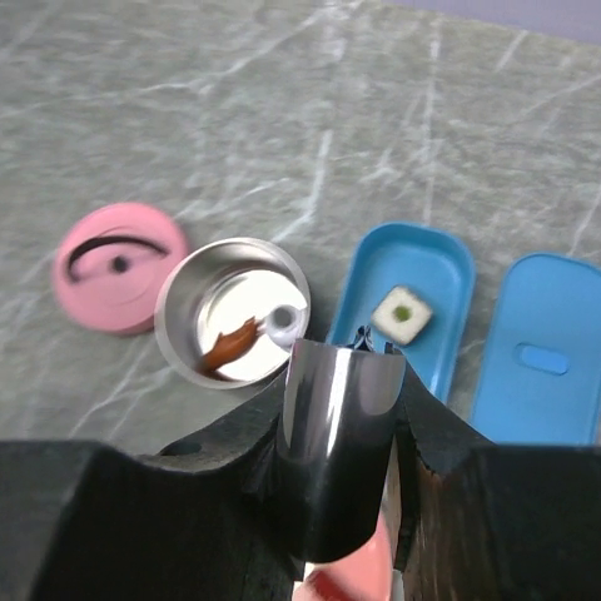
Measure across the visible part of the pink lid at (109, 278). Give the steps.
Real span ≈ 12.2 cm
Edges: (86, 327), (145, 204)
Apparent span = √((145 - 86)² + (327 - 204)²) = 136 px
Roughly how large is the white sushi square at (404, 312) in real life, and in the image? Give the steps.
Real span ≈ 4.3 cm
Edges: (385, 336), (417, 296)
Apparent span = √((417 - 385)² + (336 - 296)²) = 51 px
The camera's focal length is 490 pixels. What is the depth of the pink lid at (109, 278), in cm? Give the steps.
Distance = focal length · real span / apparent span = 490 · 12.2 / 136 = 44.0 cm
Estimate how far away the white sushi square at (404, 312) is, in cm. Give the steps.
Distance = focal length · real span / apparent span = 490 · 4.3 / 51 = 41.3 cm
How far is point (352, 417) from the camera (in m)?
0.092
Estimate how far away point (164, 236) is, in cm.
44.8
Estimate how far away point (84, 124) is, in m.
0.504
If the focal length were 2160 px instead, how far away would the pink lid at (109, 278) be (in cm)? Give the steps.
Distance = focal length · real span / apparent span = 2160 · 12.2 / 136 = 193.8 cm
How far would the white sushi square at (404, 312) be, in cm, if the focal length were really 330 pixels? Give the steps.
Distance = focal length · real span / apparent span = 330 · 4.3 / 51 = 27.8 cm
